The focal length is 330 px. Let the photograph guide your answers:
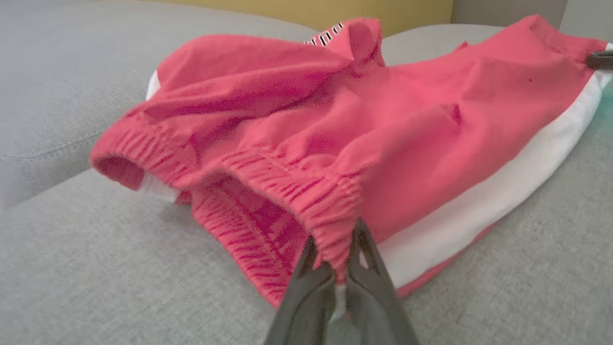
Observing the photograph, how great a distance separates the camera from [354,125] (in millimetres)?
169

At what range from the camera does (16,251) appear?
18.0 centimetres

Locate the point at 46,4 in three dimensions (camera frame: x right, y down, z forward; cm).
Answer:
(-100.7, -65.1, 136.5)

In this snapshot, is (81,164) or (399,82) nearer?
(399,82)

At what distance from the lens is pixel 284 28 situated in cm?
65.2

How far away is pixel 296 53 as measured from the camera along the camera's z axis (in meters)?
0.21

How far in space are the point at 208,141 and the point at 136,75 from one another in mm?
370

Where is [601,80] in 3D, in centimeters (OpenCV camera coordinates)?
(22.2, -7.1, 22.5)

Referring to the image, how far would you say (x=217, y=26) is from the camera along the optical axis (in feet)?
2.10

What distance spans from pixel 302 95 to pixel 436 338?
0.16m

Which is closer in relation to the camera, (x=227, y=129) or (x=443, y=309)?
(x=443, y=309)

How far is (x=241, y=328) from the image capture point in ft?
0.39

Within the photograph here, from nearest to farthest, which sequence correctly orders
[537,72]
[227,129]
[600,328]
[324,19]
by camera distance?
1. [600,328]
2. [227,129]
3. [537,72]
4. [324,19]

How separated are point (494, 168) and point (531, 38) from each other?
0.15m

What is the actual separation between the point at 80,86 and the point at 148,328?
444mm

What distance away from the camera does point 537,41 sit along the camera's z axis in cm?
24.1

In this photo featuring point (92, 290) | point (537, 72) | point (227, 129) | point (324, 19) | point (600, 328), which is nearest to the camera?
point (600, 328)

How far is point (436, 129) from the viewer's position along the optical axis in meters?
0.16

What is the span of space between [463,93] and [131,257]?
0.20 meters

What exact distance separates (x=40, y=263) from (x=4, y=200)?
1.094 feet

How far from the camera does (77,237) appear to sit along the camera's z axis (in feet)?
0.59

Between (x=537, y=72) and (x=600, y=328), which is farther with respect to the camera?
(x=537, y=72)

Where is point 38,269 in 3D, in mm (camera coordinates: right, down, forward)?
(-132, 48, 164)
